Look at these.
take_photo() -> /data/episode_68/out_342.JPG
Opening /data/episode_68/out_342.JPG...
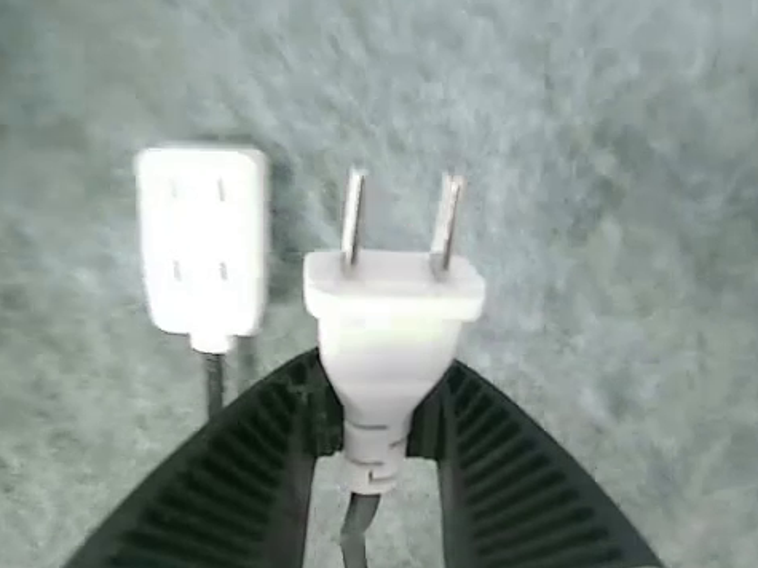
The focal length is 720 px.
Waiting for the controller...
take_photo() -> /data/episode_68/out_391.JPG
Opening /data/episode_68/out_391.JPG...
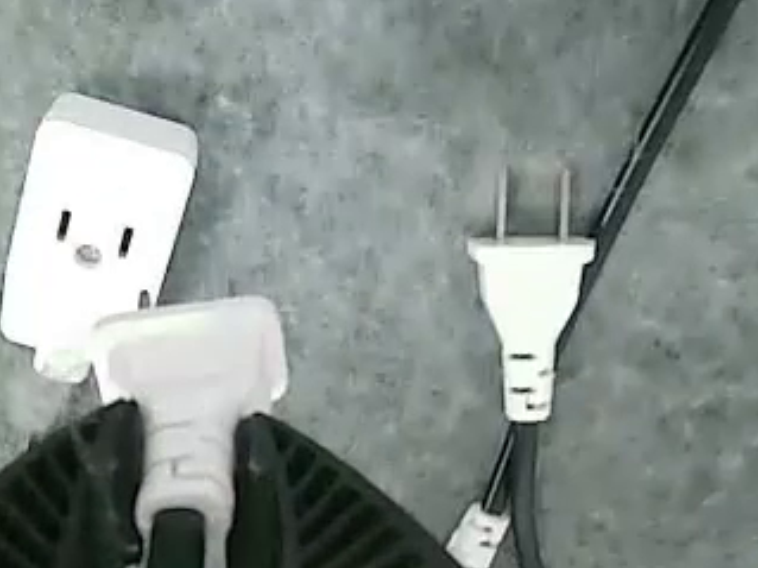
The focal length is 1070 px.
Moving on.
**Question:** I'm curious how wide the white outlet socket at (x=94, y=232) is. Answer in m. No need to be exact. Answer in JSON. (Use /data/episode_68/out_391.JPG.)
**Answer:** {"result_m": 0.03}

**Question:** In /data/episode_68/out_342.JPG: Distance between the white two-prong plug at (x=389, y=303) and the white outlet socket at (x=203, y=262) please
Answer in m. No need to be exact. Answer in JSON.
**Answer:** {"result_m": 0.10}

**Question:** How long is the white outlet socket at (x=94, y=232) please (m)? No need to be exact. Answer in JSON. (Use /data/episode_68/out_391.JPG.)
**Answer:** {"result_m": 0.06}

